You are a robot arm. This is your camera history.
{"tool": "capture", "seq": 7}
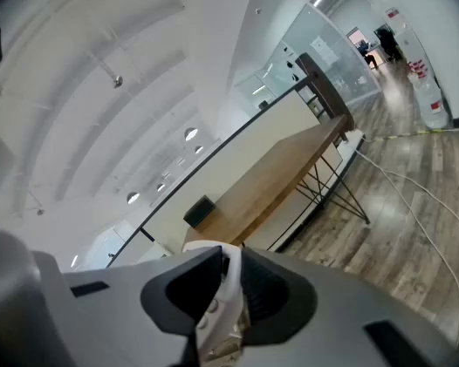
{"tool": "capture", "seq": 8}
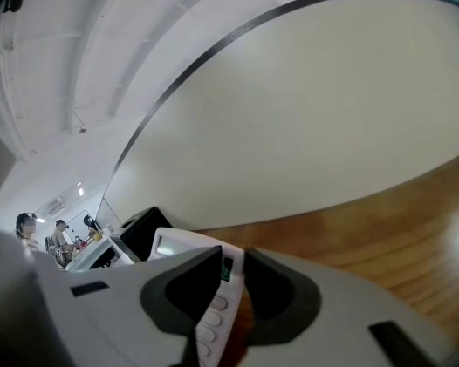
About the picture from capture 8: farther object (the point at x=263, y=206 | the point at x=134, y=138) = The point at x=134, y=138.
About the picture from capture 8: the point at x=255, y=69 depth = 11.7 cm.
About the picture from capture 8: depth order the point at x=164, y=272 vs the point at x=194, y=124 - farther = The point at x=194, y=124.
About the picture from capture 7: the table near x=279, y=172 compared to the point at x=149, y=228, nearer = The table near x=279, y=172.
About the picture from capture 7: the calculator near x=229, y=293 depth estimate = 9.7 cm.
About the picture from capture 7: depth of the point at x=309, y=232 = 96.8 cm.
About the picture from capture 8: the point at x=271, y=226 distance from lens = 19.7 cm.
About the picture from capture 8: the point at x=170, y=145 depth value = 21.4 cm.
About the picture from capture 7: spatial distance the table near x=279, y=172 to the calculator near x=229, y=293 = 48.5 cm.
